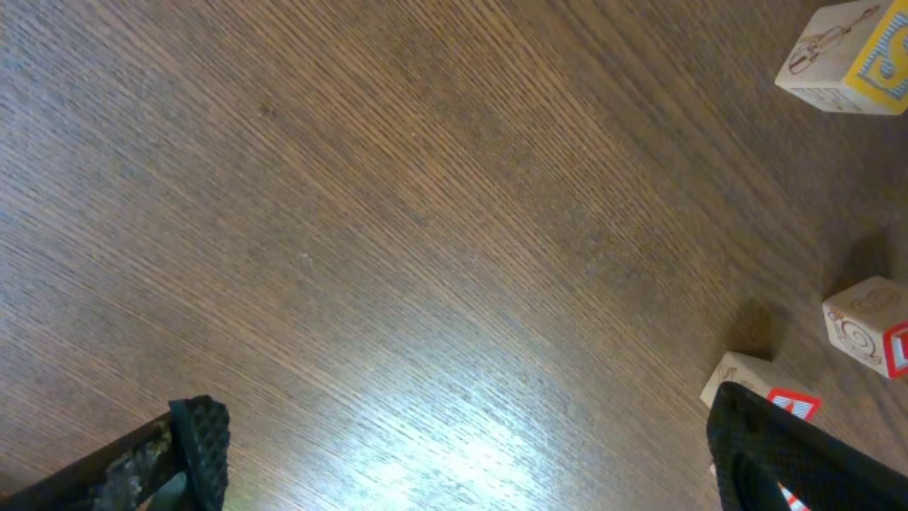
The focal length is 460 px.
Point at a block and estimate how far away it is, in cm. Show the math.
Location: (866, 312)
Edges: (865, 280), (865, 365)
Apparent size = 365 - 280 = 85 px
Real size ≈ 4.1 cm
Distance from the camera = focal length * real size / apparent size = 460 * 4.1 / 85 = 22.2 cm
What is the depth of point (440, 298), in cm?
20.1
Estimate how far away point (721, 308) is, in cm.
22.2
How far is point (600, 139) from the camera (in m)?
0.185
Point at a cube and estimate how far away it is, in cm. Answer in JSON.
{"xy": [742, 369], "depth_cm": 22.7}
